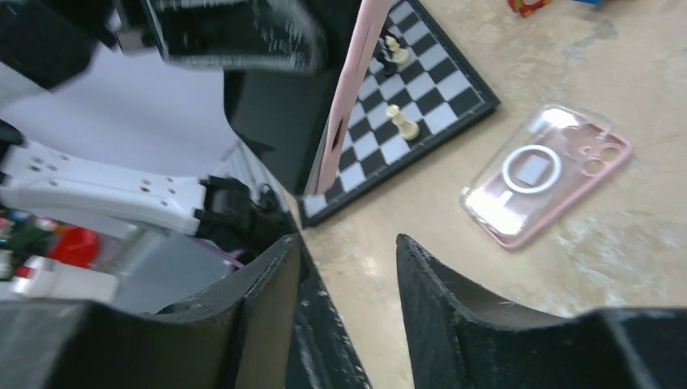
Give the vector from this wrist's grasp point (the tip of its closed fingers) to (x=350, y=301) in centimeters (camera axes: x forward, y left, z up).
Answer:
(29.9, -0.2, -10.3)

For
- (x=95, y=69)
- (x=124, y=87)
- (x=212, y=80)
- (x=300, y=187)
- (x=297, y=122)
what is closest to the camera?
(x=297, y=122)

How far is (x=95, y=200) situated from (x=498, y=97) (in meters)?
0.490

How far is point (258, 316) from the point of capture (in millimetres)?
82

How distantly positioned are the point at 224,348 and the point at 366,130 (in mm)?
481

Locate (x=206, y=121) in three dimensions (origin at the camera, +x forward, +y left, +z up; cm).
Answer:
(71.1, 29.2, 15.7)

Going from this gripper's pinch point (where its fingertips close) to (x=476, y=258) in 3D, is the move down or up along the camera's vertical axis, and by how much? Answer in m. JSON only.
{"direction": "down", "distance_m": 0.037}

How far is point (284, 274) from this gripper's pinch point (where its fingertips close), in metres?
0.040

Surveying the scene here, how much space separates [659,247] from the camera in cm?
29.0

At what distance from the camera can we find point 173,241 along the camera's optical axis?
0.762m

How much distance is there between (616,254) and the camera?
305mm

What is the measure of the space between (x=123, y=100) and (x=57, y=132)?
122 millimetres

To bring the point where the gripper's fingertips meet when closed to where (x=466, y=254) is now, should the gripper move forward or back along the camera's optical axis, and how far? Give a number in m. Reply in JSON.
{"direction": "forward", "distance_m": 0.235}

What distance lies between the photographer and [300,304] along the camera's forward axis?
48.8cm

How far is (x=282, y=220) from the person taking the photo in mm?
568

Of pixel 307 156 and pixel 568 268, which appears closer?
pixel 307 156

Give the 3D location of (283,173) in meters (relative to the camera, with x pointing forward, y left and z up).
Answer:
(0.173, 0.032, 0.013)

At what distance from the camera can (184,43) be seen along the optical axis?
145mm

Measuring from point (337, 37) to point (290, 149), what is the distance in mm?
61

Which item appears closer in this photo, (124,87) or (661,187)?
(661,187)

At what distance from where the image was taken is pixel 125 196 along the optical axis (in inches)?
15.81

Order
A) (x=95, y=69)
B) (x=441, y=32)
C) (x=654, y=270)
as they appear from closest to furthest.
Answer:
(x=654, y=270) → (x=441, y=32) → (x=95, y=69)

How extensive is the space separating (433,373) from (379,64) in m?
0.550

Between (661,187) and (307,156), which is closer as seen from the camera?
(307,156)

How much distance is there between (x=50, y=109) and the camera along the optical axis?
1.894 ft

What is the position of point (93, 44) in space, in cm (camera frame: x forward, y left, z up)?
(21.8, 16.1, 9.7)

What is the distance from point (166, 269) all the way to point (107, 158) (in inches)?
9.78
